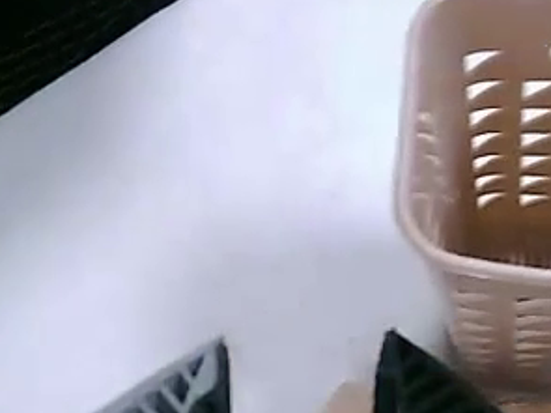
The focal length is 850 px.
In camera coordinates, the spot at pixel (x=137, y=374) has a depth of 33.8 centimeters.
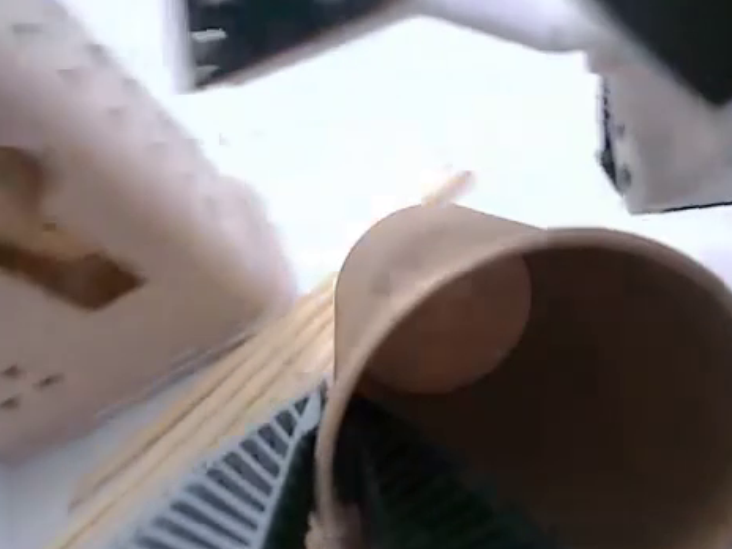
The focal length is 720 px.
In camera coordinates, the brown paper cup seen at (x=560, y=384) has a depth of 16.7 centimeters.
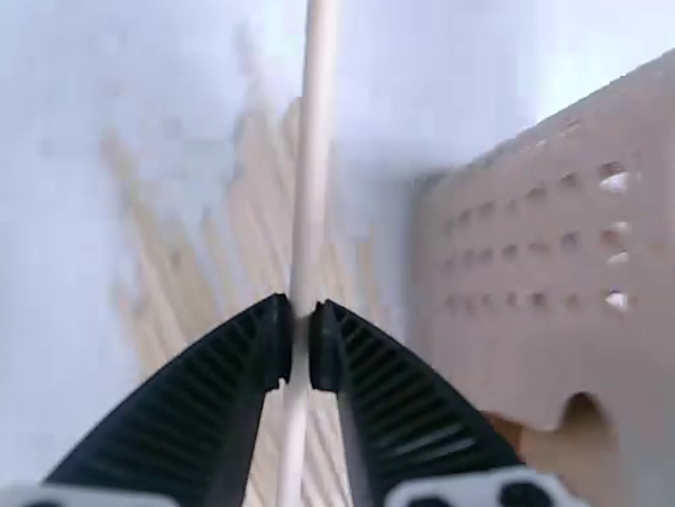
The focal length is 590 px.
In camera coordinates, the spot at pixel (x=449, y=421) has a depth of 9.5 centimeters.
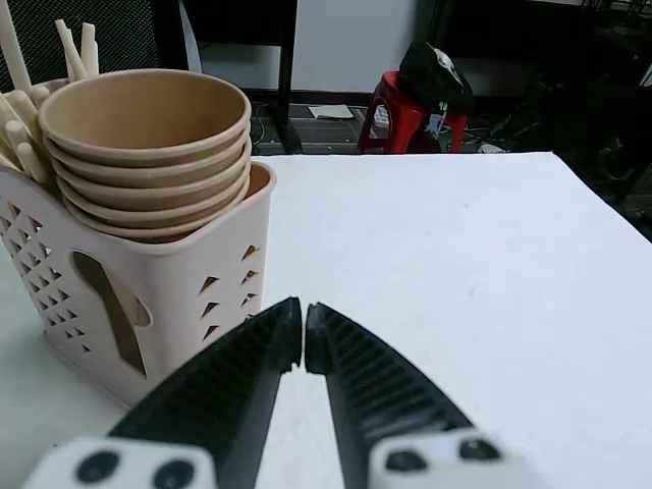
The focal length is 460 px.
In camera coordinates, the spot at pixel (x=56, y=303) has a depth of 24.1 centimeters.
